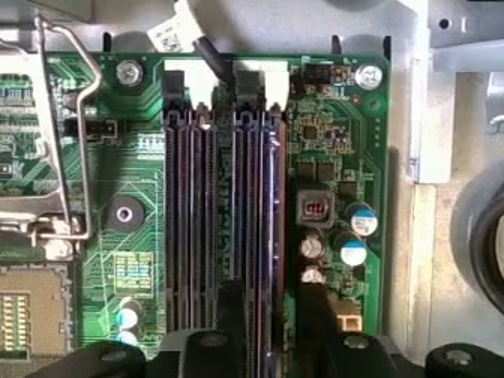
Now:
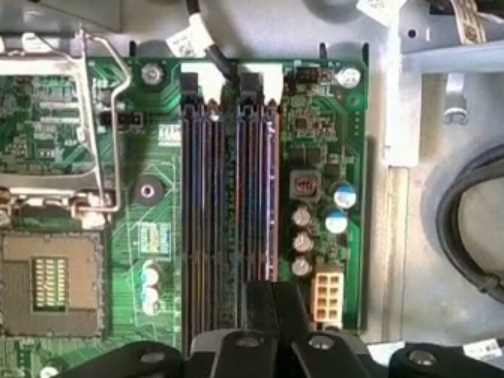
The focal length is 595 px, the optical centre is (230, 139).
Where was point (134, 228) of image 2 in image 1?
[108, 259]
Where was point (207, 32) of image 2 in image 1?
[196, 21]
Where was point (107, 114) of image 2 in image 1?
[74, 122]
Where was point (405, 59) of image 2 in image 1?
[438, 54]
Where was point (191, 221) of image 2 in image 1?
[177, 250]
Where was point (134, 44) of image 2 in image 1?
[108, 36]
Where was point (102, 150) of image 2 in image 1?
[69, 165]
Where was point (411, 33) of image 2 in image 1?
[443, 24]
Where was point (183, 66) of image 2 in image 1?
[167, 63]
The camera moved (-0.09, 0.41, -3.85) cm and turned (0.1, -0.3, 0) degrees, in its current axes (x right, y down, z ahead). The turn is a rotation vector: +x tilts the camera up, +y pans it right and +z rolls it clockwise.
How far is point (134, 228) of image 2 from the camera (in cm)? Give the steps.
Match in image 1: (108, 259)
Lens distortion: small
With the camera's turn undone = (108, 259) rotated by (-0.1, 0.3, 0) degrees = (111, 260)
Shift in y = 260 − 228 = 32 px
Pixels from centre = 260 − 139 = 121 px
Depth = (focal length × move down − pixels from centre × move ahead) / shift = (595 × 0.41 − 121 × (-3.85)) / 32 = (243.95 − (-465.85)) / 32 = 709.8 / 32 = 22.2 cm
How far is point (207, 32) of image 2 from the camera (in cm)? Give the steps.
Match in image 1: (196, 21)
Lens distortion: small
With the camera's turn undone = (196, 21) rotated by (-0.1, 0.3, 0) degrees = (199, 22)
Shift in y = 22 − 32 = -10 px
Pixels from centre = 22 − 139 = -117 px
Depth = (focal length × move down − pixels from centre × move ahead) / shift = (595 × 0.41 − (-117) × (-3.85)) / (-10) = (243.95 − 450.45) / (-10) = -206.5 / (-10) = 20.6 cm
